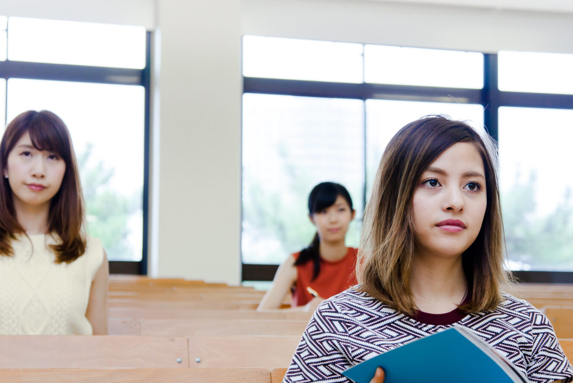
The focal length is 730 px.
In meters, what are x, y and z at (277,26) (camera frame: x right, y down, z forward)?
(-0.08, -1.54, 6.90)

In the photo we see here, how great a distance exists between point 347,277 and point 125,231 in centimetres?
392

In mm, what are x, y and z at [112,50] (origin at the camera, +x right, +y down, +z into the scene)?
(-1593, -1282, 6757)

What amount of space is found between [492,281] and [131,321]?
1408 millimetres

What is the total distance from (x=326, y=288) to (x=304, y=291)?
11cm

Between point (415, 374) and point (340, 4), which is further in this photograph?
point (340, 4)

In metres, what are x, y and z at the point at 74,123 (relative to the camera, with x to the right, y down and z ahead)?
(-1.90, -0.61, 6.64)

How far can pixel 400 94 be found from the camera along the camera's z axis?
286 inches

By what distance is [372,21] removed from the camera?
7.09 m

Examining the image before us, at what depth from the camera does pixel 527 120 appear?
7.45 m

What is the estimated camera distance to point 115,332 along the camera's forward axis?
8.02 feet

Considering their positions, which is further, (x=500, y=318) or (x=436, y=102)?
(x=436, y=102)

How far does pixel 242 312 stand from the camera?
278 cm

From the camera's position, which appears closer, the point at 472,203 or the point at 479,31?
the point at 472,203

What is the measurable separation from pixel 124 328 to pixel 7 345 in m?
0.72

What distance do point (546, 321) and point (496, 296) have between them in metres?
0.11

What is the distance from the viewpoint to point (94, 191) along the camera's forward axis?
6.65 meters

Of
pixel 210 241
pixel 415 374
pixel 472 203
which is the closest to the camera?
pixel 415 374

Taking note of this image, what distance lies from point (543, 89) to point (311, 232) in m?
2.81

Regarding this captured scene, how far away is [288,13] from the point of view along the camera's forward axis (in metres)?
6.91

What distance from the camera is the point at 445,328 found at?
1.28 m

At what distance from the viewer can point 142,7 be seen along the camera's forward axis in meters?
6.64

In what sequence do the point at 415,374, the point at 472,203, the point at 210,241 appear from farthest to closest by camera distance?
the point at 210,241 → the point at 472,203 → the point at 415,374
